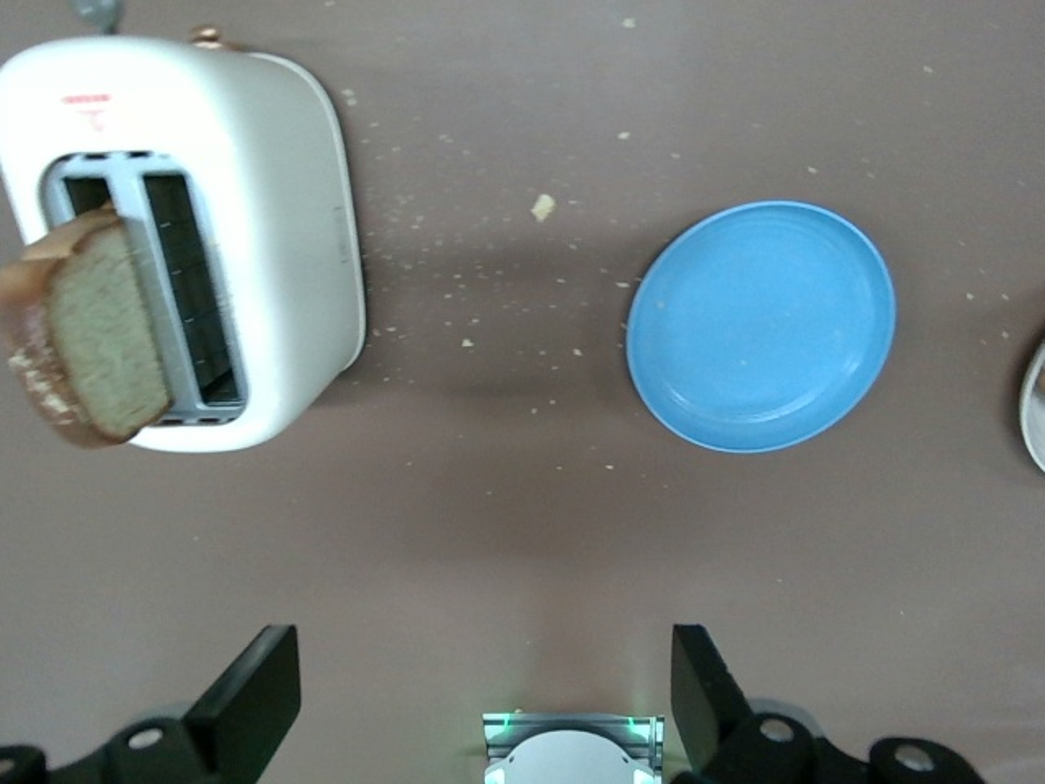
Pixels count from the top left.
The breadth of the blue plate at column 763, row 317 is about 198 millimeters.
